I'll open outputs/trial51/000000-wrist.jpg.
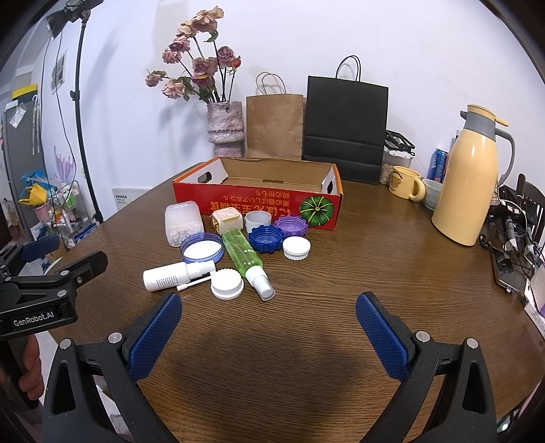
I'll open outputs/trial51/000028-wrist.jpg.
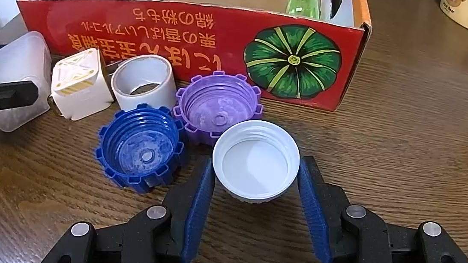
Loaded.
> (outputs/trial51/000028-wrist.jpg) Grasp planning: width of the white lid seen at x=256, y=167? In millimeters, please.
~39 millimeters
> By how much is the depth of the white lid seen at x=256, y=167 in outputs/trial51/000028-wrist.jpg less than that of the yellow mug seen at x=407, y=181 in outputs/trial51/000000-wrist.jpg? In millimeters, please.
377 millimeters
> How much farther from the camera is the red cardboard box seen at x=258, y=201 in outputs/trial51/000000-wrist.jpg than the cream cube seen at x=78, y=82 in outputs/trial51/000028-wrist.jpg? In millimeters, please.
215 millimeters
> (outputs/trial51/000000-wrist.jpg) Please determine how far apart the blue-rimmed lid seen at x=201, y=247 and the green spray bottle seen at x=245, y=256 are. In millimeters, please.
~94 millimeters
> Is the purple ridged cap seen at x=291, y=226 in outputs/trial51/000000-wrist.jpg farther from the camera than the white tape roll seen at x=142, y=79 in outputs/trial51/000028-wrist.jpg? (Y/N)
Y
